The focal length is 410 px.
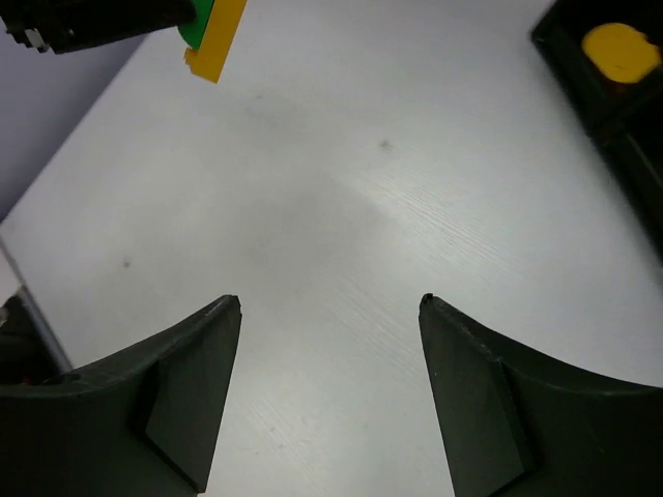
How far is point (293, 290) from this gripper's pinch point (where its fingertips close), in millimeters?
275

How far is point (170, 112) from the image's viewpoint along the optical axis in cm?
57.7

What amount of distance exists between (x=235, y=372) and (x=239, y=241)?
5.61 inches

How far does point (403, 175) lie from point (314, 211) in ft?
0.33

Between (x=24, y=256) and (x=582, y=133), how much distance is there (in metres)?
0.74

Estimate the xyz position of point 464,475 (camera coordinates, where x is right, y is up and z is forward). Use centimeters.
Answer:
(3.3, -5.6, 9.9)

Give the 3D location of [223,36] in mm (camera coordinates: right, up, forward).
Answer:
(-71, 142, 273)

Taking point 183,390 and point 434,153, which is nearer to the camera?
point 183,390

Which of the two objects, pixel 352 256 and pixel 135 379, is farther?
pixel 352 256

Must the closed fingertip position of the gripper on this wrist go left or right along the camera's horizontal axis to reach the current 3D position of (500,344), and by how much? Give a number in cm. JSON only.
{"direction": "right", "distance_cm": 4.0}

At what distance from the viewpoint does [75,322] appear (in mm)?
525

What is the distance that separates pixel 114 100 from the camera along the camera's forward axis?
2.094 feet

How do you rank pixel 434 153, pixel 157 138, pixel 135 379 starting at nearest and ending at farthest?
pixel 135 379
pixel 434 153
pixel 157 138

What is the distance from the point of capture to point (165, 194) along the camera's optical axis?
0.53 m

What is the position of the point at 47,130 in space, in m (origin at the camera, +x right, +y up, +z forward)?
(-0.459, 0.190, 0.659)

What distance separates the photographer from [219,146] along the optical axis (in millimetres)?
522

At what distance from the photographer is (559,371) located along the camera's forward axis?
0.08 m

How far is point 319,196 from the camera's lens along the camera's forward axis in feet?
1.45

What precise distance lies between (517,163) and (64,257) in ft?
1.93

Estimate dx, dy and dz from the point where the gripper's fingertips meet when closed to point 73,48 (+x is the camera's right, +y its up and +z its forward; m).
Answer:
(-0.150, 0.138, 0.089)

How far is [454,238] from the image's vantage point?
37.5cm

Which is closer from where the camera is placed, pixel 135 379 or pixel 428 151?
pixel 135 379

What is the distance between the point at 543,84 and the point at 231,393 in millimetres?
431

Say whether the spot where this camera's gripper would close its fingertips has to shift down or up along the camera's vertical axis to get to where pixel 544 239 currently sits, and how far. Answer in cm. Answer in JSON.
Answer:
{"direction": "up", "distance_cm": 2.7}

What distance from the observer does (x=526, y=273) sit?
0.34 m

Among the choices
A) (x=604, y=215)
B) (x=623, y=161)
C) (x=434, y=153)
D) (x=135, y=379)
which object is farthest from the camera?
(x=434, y=153)
